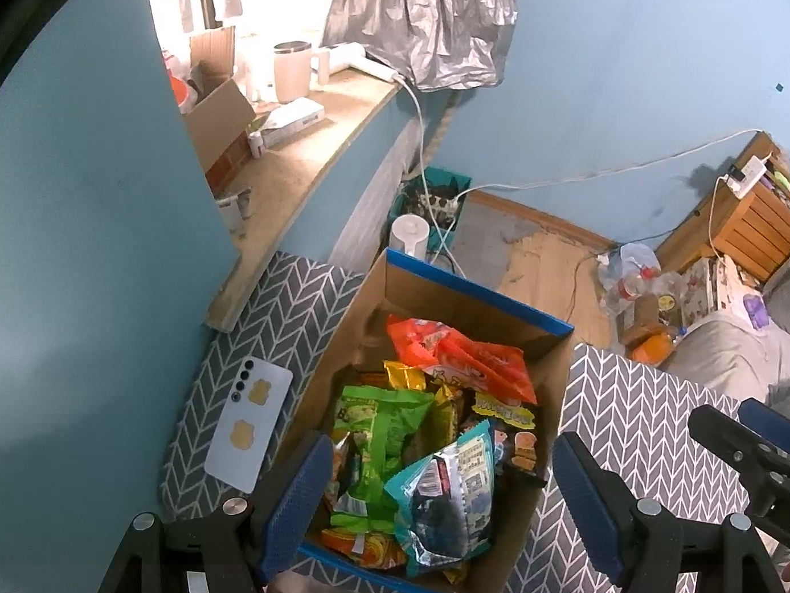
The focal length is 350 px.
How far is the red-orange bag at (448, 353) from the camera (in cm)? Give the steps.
Actual size ≈ 13.4 cm
Edge pixels: (389, 334), (530, 381)
Apparent size = sqrt((530 - 389)^2 + (381 - 334)^2) = 149 px
Distance = focal length * actual size / apparent size = 350 * 13.4 / 149 = 31.5 cm
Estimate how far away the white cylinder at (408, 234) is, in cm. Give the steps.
Actual size ≈ 11.8 cm
Edge pixels: (390, 232), (428, 238)
Apparent size = sqrt((428 - 390)^2 + (238 - 232)^2) = 38 px
Distance = focal length * actual size / apparent size = 350 * 11.8 / 38 = 108.7 cm
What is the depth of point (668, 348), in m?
1.105
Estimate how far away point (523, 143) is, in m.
1.151
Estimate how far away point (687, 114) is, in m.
0.779
